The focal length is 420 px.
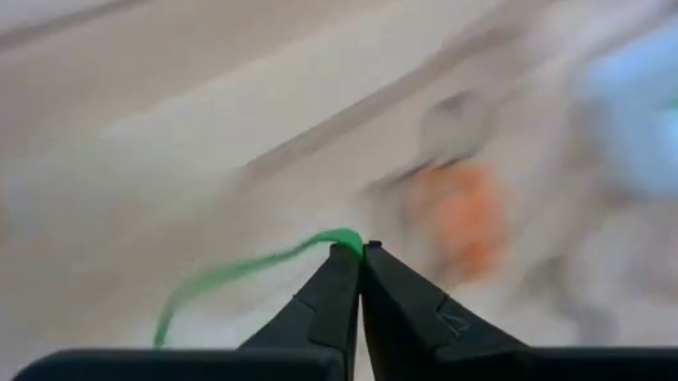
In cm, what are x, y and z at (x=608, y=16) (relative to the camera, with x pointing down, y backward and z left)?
(-15.1, -36.8, -23.3)

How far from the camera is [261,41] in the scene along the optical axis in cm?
21.4

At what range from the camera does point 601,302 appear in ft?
1.09

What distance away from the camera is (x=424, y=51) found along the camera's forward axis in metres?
0.27

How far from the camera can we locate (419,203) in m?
0.25

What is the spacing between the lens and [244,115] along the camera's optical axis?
0.680ft

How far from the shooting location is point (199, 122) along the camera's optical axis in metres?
0.20

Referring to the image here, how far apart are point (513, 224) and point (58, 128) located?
0.27m

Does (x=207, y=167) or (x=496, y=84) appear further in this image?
(x=496, y=84)

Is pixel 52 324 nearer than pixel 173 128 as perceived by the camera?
Yes

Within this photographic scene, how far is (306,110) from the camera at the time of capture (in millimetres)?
224

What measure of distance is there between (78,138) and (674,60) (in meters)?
0.36

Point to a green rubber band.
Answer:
[243, 267]

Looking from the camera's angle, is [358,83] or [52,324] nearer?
[52,324]

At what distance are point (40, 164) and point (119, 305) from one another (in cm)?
6.7

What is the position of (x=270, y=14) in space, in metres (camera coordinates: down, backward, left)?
(-0.092, -0.218, 0.036)

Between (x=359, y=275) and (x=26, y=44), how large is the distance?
0.17 meters

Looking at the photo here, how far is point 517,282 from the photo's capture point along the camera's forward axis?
0.29 meters
